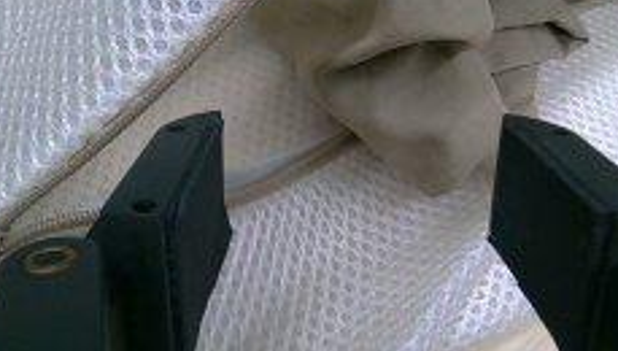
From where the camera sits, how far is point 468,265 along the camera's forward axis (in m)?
0.148

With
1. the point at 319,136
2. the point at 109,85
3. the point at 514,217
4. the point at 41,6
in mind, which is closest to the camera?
the point at 514,217

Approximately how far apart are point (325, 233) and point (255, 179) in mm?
24

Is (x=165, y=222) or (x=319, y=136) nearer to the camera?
(x=165, y=222)

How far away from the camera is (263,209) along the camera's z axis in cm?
15.8

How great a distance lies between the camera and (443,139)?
12.8 centimetres

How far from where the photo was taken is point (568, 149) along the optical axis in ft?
0.296

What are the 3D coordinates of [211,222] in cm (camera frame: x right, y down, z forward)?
(-1.5, 0.7, 9.3)

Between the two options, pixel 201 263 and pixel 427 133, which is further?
pixel 427 133

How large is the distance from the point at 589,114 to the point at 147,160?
0.472 ft

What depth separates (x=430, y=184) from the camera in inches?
5.55

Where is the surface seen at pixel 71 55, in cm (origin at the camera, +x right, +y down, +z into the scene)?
(-5.1, -2.6, 12.7)

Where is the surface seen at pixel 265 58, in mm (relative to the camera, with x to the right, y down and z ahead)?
(-12, -34, 170)

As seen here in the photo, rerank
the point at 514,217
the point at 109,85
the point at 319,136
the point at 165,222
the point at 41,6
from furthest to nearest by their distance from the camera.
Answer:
the point at 319,136, the point at 41,6, the point at 109,85, the point at 514,217, the point at 165,222

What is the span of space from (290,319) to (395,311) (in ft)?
0.087

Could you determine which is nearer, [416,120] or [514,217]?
[514,217]

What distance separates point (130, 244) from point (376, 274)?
90 millimetres

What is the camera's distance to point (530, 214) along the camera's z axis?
0.297ft

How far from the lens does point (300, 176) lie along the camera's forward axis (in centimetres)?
16.2

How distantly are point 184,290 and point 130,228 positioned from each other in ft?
0.038

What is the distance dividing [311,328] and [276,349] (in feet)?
0.033

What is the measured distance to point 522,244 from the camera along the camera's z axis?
9.3 centimetres

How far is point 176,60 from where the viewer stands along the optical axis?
114 millimetres
